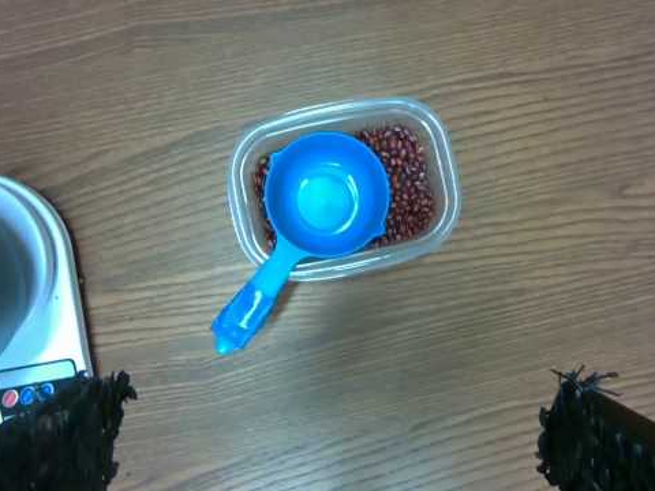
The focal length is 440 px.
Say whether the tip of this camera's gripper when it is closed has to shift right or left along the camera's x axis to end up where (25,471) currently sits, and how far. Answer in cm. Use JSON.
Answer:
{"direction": "left", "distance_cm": 4.9}

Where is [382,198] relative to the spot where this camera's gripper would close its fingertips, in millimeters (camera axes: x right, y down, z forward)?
(38, -68, 221)

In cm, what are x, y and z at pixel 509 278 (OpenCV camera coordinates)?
(16.0, 2.9, 38.3)

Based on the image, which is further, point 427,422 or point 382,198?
point 427,422

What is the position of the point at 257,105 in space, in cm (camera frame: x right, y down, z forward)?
(-6.1, -12.2, 38.5)

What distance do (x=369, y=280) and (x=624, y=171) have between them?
9.79 inches

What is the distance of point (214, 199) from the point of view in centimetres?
38.4

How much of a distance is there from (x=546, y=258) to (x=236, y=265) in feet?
0.888

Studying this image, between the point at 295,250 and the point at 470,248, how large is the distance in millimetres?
166

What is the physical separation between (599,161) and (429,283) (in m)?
0.188

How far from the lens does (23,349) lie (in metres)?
0.359

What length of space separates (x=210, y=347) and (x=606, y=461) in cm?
34.2

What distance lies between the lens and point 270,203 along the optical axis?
0.307 metres

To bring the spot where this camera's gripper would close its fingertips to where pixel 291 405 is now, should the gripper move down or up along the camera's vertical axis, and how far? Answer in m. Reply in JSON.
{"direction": "down", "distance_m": 0.103}

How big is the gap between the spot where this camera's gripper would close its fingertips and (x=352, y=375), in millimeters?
297

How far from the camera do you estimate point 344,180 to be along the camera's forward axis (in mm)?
335

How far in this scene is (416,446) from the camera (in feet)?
1.248

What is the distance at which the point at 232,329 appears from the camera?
0.986 ft

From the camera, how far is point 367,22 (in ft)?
1.271

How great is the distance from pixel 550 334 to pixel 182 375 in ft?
1.055

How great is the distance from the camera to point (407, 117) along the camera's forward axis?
1.049 feet

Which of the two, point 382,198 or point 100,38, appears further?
point 100,38

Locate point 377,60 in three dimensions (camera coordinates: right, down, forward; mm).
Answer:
(44, -163, 387)

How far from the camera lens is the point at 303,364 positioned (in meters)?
0.381
